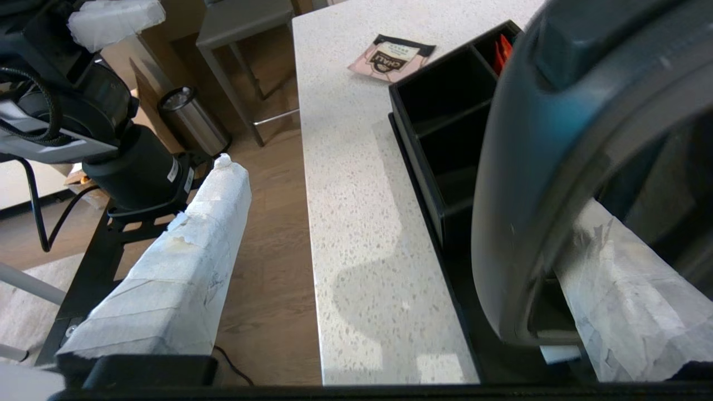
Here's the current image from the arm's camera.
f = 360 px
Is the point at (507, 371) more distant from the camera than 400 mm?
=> no
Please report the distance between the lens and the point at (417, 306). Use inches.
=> It's about 10.8 in away.
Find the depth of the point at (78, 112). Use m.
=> Approximately 0.329 m.
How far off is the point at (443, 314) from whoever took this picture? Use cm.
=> Depth: 26.5 cm.
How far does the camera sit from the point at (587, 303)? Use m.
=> Approximately 0.086 m.
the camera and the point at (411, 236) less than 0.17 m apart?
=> no
